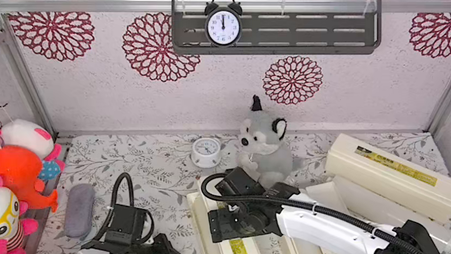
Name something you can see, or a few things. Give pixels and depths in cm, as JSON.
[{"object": "back right cream dispenser", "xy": [436, 197], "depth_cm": 99.1}, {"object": "black alarm clock", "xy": [223, 24], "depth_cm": 91.6}, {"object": "white pink plush", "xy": [25, 134], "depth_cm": 96.0}, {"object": "red plush toy", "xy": [19, 169], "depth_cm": 90.2}]
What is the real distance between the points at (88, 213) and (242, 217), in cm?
46.9
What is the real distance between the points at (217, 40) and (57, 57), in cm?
45.6
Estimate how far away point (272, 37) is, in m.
0.955
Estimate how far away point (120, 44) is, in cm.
105.3
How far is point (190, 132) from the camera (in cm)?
125.9
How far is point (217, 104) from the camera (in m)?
1.207
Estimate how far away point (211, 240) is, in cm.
84.0
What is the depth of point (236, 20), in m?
0.909
